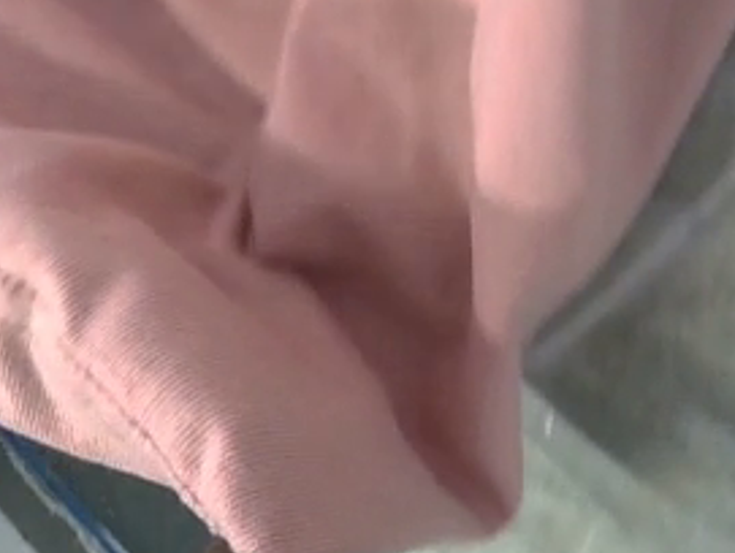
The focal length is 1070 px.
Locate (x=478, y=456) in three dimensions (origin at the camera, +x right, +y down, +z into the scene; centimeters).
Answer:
(1.7, 2.8, 16.5)

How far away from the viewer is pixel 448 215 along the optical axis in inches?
6.61

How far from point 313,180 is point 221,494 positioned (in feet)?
0.22

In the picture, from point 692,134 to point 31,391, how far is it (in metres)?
0.10

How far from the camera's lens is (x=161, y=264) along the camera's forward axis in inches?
5.57

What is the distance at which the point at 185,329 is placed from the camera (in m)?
0.13

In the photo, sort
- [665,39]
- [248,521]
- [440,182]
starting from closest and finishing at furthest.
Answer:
1. [248,521]
2. [665,39]
3. [440,182]

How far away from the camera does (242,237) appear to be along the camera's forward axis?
17.7cm

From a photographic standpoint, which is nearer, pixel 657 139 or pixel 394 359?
pixel 657 139

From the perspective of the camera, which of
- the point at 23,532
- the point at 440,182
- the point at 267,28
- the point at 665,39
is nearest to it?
the point at 665,39

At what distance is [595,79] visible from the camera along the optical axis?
0.13 m

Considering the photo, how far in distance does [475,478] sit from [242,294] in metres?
0.05

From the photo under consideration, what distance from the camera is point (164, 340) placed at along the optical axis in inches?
5.16

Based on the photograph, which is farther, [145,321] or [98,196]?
[98,196]

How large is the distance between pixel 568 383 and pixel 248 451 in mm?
78

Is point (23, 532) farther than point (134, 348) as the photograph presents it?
Yes

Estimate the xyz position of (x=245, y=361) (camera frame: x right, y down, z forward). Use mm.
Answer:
(-15, 11, 132)

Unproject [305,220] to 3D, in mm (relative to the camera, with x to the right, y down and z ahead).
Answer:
(-10, -9, 173)

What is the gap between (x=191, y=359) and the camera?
0.425ft

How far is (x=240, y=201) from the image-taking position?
18.0 cm

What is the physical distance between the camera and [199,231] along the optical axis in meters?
0.17

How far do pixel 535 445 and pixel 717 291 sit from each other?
52mm

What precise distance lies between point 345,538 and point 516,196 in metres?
0.05
